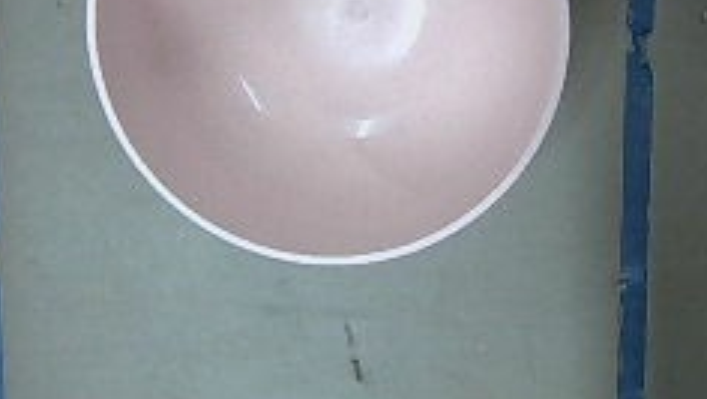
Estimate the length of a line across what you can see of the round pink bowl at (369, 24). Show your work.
Physical size ≈ 14.8 cm
Endpoints: (88, 24), (567, 24)
Apparent size = 567 − 88 = 479 px
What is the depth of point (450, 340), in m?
0.514
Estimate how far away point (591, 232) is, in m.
0.506
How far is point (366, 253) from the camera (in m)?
0.435
